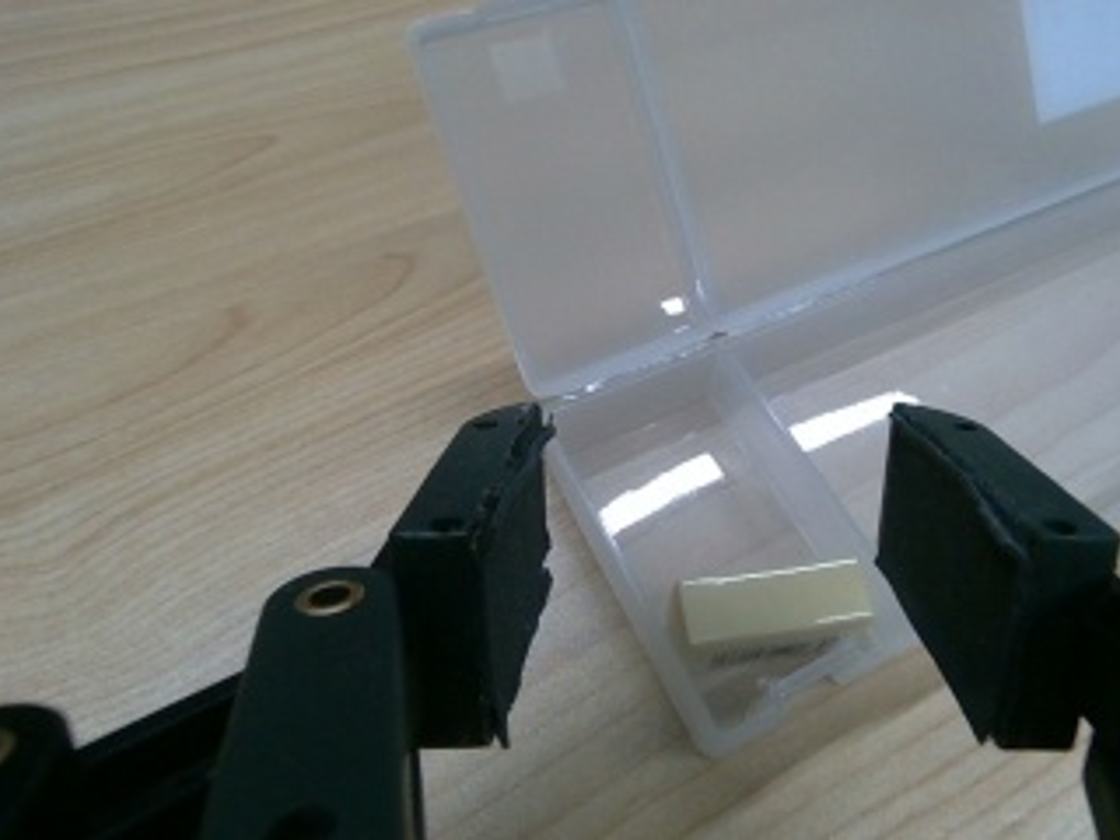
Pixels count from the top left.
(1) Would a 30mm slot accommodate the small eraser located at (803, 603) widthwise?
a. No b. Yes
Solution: b
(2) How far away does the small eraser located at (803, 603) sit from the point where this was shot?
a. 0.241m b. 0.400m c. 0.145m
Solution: c
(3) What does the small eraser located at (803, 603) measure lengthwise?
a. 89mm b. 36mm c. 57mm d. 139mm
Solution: b
